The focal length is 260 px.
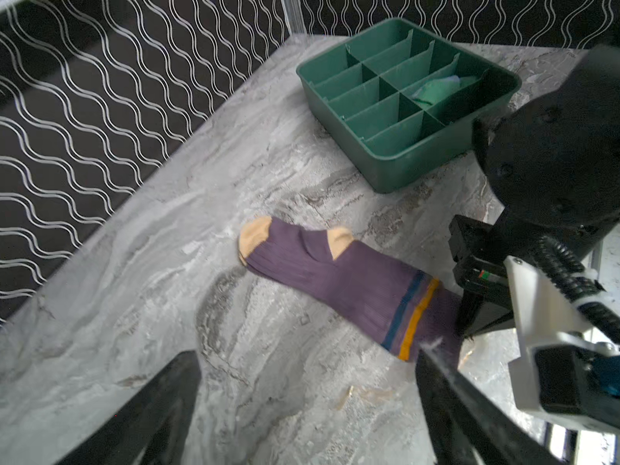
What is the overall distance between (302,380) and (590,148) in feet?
1.010

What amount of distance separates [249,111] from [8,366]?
60.7 centimetres

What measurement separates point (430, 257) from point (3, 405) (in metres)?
0.633

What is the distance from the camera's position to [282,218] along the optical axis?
0.438 meters

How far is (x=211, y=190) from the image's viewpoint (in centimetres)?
51.2

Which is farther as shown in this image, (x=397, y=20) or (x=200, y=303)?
(x=397, y=20)

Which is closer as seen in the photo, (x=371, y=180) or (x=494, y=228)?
(x=494, y=228)

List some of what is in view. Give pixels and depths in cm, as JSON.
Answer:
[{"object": "purple sock", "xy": [345, 277], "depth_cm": 35.9}, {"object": "blue-green sock", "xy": [440, 85], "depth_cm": 41.0}]

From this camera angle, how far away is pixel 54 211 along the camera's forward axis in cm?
49.0

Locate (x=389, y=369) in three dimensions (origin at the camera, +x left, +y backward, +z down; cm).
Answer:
(-8.8, -29.6, 14.1)

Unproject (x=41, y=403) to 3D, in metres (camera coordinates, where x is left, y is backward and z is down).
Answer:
(0.374, -0.375, 0.223)

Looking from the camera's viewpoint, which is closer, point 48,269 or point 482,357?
point 482,357

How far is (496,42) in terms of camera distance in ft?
1.830

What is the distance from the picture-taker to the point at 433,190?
39.5 centimetres

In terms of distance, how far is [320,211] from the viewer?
0.426 m

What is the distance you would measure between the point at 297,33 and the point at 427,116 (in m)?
0.604

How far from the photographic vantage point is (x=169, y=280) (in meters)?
0.428

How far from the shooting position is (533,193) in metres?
0.131
